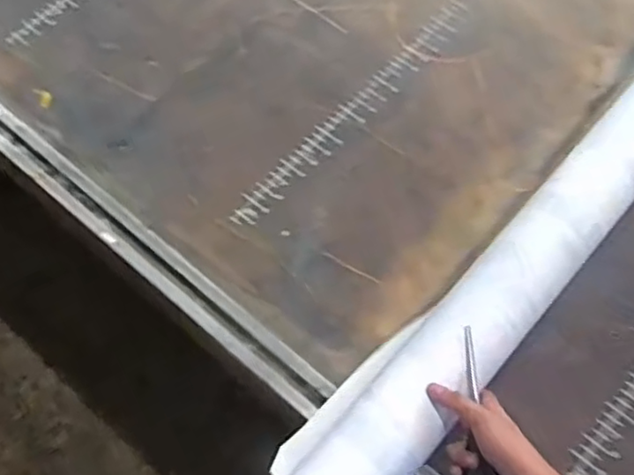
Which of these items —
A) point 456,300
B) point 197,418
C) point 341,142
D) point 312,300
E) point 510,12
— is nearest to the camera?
point 456,300

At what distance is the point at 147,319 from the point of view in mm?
1491

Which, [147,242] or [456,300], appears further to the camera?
[147,242]

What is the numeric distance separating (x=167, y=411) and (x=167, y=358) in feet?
0.426

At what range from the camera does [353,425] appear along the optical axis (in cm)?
67.0

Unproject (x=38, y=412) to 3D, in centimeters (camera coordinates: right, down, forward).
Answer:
(-71.2, 44.8, 163.0)

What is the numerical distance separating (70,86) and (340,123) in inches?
16.19

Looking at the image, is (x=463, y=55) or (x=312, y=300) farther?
(x=463, y=55)

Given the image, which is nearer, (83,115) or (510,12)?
(83,115)

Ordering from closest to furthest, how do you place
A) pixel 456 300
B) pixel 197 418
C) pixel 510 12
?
pixel 456 300 < pixel 510 12 < pixel 197 418

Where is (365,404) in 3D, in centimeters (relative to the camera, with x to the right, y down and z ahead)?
(5.1, 17.5, 67.9)

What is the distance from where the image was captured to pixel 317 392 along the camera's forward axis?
0.766 meters

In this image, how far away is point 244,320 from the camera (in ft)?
2.675

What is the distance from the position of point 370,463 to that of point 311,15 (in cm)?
72.5

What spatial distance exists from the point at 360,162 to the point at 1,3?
65.0 cm

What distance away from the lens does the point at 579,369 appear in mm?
827

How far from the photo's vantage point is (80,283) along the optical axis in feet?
5.046

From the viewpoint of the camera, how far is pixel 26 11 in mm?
1059

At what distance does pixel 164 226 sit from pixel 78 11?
431 mm

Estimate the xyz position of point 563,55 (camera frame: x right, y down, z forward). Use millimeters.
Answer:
(378, -280, 1027)

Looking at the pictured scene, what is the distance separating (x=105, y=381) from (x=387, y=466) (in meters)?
1.094

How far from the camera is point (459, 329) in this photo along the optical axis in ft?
2.269

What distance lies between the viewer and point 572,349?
0.826 m
